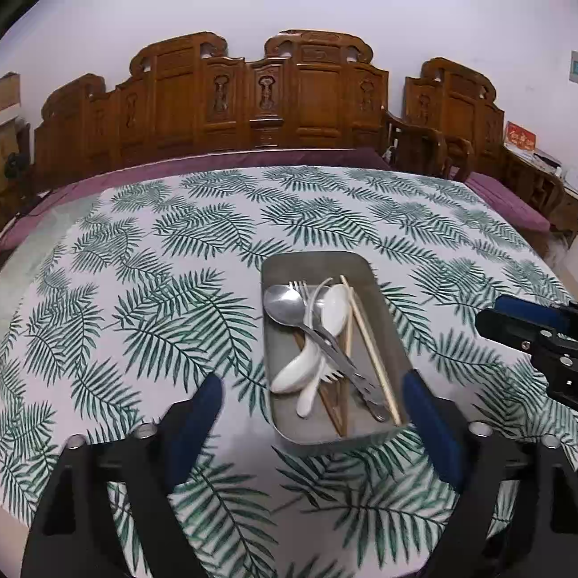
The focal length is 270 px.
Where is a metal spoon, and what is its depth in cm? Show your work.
Position in the image: (282, 303)
Edges: (267, 288), (385, 406)
Size in the image = √((385 - 267)² + (406 - 288)²) = 167 px
Actual size ≈ 17.0 cm
Depth = focal length · actual size / size in the image = 270 · 17.0 / 167 = 27.5 cm
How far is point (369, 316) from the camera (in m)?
0.312
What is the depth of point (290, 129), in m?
1.112
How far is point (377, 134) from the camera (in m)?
1.164
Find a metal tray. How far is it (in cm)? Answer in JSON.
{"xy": [303, 267], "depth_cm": 32.8}
